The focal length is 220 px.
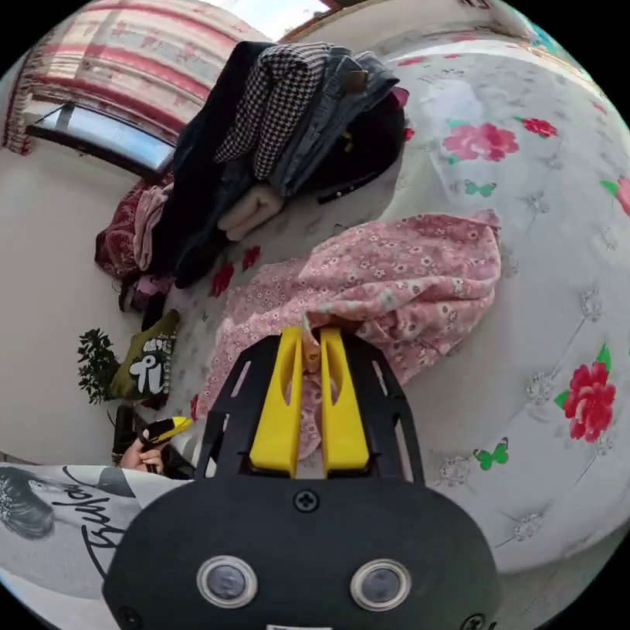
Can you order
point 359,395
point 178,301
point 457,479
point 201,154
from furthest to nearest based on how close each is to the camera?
point 178,301 → point 201,154 → point 457,479 → point 359,395

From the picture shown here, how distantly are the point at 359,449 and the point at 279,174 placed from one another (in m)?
0.454

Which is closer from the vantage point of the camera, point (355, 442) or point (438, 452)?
point (355, 442)

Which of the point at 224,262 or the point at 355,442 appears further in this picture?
the point at 224,262

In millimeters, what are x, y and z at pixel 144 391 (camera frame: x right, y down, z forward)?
(-596, 261, 580)

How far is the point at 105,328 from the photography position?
1.035 meters

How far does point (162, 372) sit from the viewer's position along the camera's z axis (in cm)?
65.9

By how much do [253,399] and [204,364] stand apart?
0.550m

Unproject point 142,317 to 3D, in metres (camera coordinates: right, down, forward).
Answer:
(-1.244, -0.003, 1.258)

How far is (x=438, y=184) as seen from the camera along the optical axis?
27.4 cm

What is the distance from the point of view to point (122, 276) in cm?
109.3

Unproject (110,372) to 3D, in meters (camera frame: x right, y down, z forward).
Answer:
(-1.052, 0.276, 0.772)

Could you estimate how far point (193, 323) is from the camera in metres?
0.686

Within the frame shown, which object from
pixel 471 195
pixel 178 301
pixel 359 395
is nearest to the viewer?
pixel 359 395

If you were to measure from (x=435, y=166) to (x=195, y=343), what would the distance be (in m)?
0.751

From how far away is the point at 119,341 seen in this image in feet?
3.588

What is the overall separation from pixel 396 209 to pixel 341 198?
137 millimetres

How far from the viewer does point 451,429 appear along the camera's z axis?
6.59 inches

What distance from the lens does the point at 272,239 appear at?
0.516m

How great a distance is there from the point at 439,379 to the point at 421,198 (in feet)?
0.856

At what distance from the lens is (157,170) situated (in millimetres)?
1088

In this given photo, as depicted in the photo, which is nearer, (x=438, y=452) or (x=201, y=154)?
(x=438, y=452)

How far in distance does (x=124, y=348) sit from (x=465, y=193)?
178.9 cm
